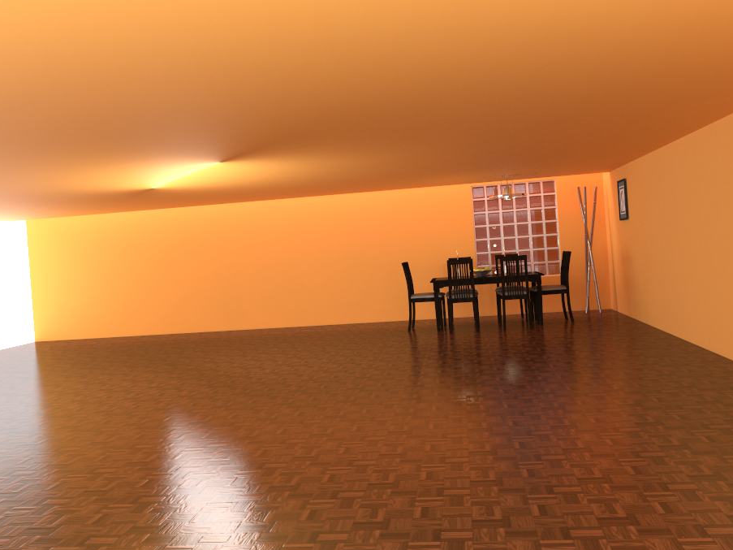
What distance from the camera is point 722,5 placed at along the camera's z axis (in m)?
2.44

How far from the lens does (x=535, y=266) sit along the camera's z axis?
370 inches

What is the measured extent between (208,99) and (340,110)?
76cm

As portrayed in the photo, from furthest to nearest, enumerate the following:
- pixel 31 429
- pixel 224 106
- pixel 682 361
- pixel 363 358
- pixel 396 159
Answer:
pixel 363 358 → pixel 396 159 → pixel 682 361 → pixel 31 429 → pixel 224 106

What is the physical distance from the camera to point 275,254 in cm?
981

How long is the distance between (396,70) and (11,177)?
374 centimetres

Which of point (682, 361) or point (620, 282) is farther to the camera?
point (620, 282)

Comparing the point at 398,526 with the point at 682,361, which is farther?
the point at 682,361

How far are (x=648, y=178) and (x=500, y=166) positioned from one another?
1437mm

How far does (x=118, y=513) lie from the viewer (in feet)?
9.37

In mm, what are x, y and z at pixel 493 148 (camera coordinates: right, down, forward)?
(1015, -1016, 5762)

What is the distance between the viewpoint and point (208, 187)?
720 cm

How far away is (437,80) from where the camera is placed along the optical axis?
3.24 metres

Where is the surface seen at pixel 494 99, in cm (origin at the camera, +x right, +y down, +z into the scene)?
(68, -92, 378)

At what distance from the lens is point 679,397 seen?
164 inches

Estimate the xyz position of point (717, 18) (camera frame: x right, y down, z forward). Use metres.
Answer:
(1.27, -0.93, 2.59)

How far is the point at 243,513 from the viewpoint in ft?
9.09

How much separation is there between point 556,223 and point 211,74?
7.18 meters

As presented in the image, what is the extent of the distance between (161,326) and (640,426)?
25.3 ft

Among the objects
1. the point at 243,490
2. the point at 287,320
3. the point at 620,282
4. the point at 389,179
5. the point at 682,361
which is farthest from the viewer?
the point at 287,320

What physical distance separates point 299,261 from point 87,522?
279 inches

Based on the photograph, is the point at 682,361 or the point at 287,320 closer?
the point at 682,361

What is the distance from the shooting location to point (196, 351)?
25.9ft
